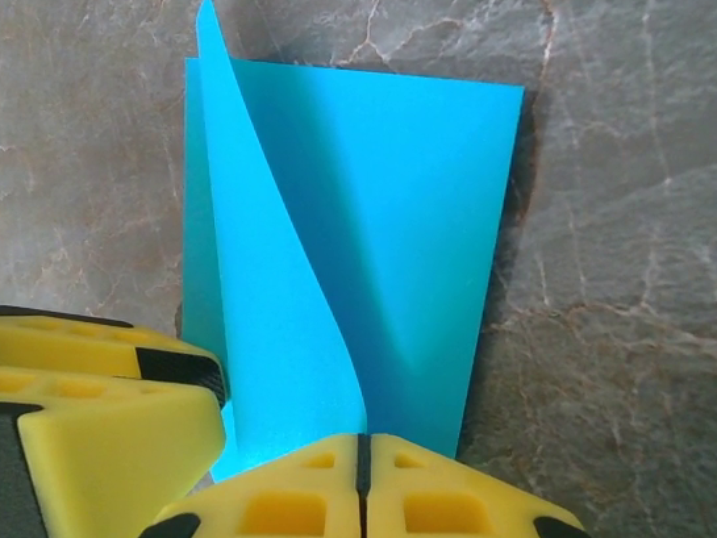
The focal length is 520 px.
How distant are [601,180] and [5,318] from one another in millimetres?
147

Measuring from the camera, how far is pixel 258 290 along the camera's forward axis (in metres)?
0.105

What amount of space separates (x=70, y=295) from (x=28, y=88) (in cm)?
8.3

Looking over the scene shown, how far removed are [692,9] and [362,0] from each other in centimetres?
5.3

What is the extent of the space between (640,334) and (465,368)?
2.9 cm

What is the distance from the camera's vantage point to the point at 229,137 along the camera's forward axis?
10.2 cm

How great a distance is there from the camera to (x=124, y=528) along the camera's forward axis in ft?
0.309

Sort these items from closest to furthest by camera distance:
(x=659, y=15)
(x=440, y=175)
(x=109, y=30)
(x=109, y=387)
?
(x=659, y=15) → (x=440, y=175) → (x=109, y=387) → (x=109, y=30)

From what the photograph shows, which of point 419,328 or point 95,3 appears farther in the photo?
point 95,3

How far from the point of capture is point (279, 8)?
0.106m

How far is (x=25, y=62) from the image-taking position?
20.1 centimetres

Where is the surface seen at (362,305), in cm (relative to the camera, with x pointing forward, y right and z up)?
(9.5, 0.1, -0.7)

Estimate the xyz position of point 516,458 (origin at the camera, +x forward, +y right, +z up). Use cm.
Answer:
(8.7, 2.7, -3.2)

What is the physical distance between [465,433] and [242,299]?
0.168 ft

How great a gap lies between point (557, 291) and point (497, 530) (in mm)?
35

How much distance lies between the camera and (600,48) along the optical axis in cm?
6.8

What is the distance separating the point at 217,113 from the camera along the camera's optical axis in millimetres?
102

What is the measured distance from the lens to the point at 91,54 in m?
0.164

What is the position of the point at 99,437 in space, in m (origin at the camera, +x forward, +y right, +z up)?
(0.091, -0.046, -0.030)

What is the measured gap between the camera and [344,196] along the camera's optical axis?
9.4 cm

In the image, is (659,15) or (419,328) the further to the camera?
(419,328)

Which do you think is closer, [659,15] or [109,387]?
[659,15]

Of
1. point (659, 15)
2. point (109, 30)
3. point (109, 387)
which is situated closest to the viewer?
point (659, 15)
